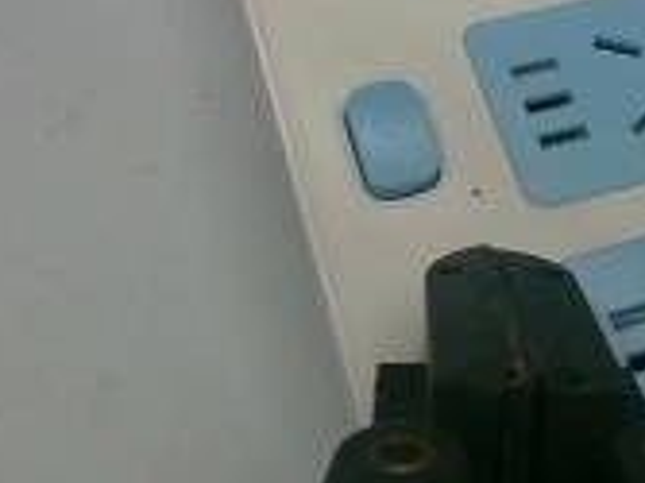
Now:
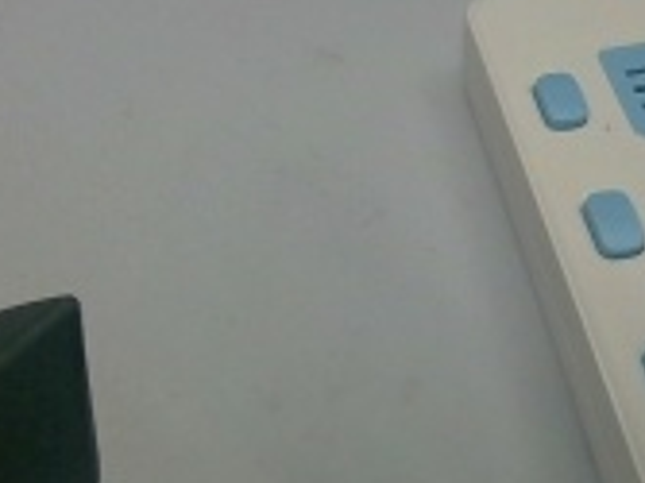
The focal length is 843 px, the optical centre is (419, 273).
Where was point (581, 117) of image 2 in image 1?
out of view
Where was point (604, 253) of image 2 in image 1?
[374, 188]
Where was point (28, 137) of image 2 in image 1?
out of view
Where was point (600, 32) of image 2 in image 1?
out of view
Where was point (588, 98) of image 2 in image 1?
out of view
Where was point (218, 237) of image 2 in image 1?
out of view
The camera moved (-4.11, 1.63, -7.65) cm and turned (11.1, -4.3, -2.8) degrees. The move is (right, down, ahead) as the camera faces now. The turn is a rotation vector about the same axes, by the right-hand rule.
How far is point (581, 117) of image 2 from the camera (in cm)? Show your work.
Same point in image 1: out of view, so can't triangulate
Depth by eye ≈ 22.1 cm
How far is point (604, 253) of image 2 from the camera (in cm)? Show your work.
Same point in image 1: (374, 188)
Lens distortion: small
Corrected for the turn = (374, 188) rotated by (-11.1, 4.3, 2.8) degrees = (438, 351)
Disparity in x = 438 − 604 = -166 px
Pixels from centre = 438 − 419 = 19 px
Depth = (focal length × move right − pixels from centre × move ahead) ÷ disparity = (843 × (-4.11) − 19 × (-7.65)) ÷ (-166) = (-3464.73 − (-145.35)) ÷ (-166) = -3319.38 ÷ (-166) = 20.0 cm
